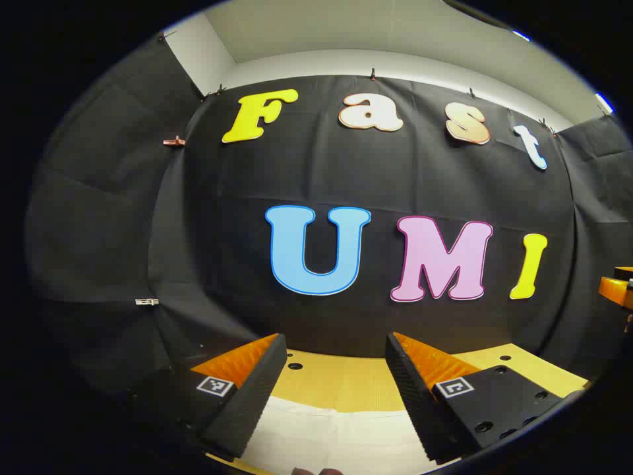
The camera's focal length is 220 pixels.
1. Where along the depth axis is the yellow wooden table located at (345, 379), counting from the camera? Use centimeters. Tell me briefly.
From the lens, the yellow wooden table located at (345, 379) is about 55.6 cm away.
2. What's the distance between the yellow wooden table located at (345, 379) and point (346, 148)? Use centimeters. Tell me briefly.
The yellow wooden table located at (345, 379) and point (346, 148) are 86.6 cm apart.
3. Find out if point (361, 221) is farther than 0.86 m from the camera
No
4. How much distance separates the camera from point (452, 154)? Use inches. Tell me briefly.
From the lens, point (452, 154) is about 22.2 in away.
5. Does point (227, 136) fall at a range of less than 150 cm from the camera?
Yes
